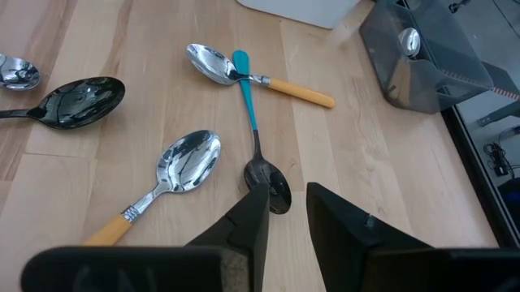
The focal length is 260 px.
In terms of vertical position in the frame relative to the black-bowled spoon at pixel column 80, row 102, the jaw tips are further down.
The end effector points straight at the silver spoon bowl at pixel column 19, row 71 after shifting 19.5 centimetres left and 4.0 centimetres up.
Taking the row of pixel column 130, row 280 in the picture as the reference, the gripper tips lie above it.
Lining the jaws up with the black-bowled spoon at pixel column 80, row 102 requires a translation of 15.0 centimetres left and 1.8 centimetres up.
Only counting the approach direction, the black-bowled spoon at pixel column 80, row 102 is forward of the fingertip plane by 10.3 centimetres.
